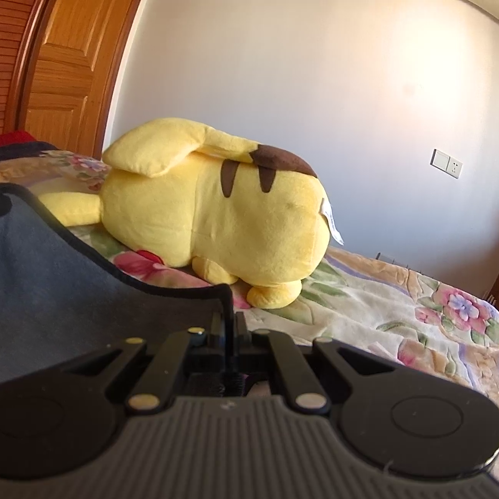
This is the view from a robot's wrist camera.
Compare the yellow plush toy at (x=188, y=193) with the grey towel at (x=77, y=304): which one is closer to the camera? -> grey towel
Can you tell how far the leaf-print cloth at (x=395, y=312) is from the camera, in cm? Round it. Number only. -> 46
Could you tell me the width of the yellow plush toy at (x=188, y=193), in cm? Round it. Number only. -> 22
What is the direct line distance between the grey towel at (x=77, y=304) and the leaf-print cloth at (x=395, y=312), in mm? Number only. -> 515
